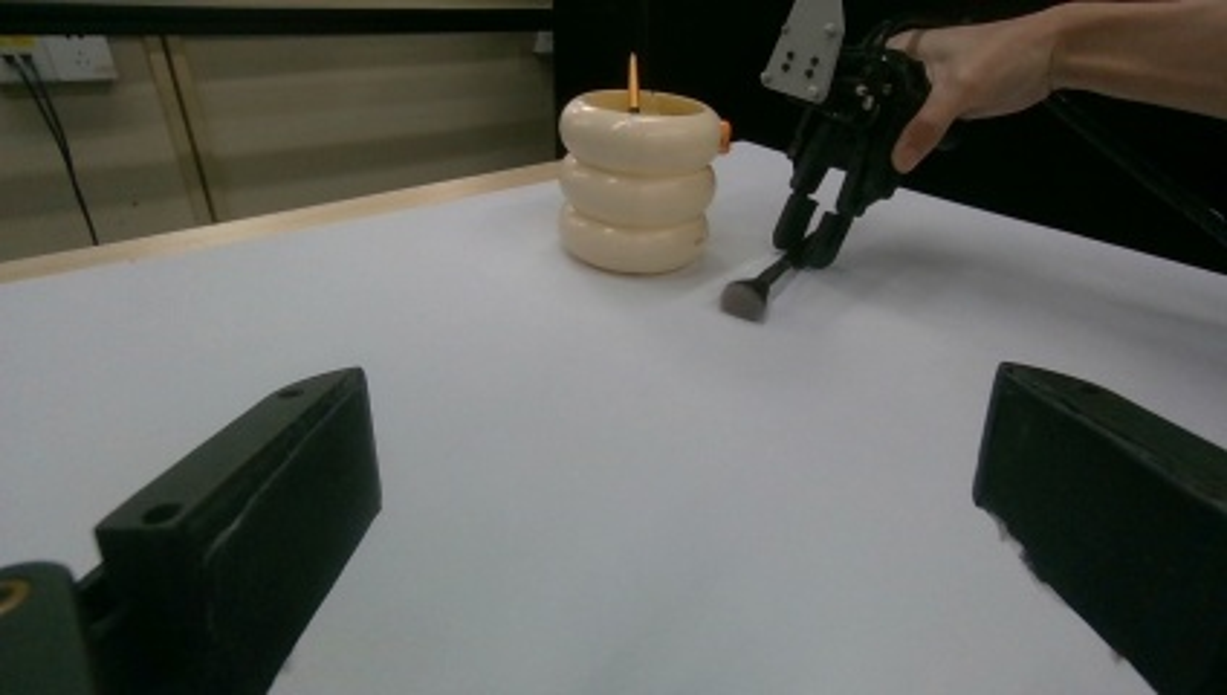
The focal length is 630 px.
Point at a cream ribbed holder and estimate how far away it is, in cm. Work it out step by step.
Pixel: (640, 180)
Endpoints: (559, 182), (713, 182)
Span in pixels = 713 − 559 = 154 px
Actual span ≈ 9.6 cm
Distance = focal length × actual span / span in pixels = 630 × 9.6 / 154 = 39.3 cm
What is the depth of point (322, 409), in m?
0.08
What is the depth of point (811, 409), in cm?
29.6
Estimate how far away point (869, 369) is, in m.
0.33
